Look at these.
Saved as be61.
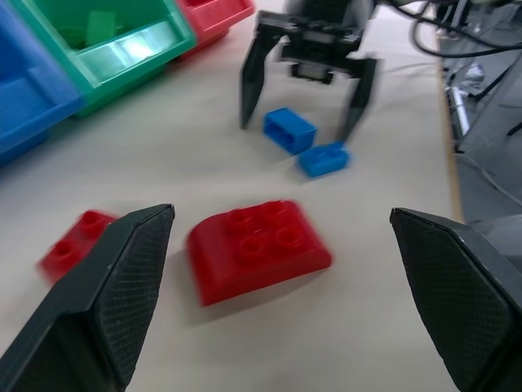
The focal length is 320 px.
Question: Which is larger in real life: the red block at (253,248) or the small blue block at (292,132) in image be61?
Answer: The red block

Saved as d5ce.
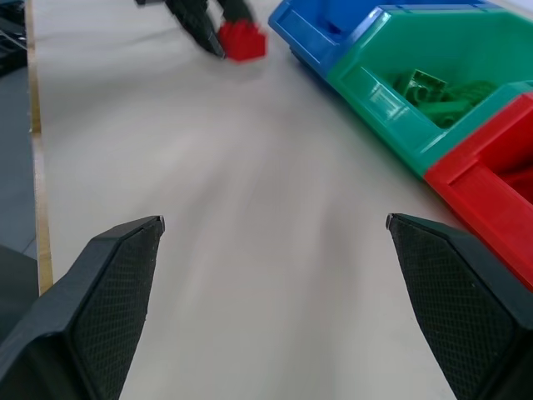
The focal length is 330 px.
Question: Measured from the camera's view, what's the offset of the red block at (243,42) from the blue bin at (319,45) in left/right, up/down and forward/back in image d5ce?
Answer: 6.6 cm left, 1.4 cm up, 2.4 cm forward

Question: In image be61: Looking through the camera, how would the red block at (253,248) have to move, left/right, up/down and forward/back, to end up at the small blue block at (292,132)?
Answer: 2.3 cm right, 6.1 cm up, 7.6 cm forward

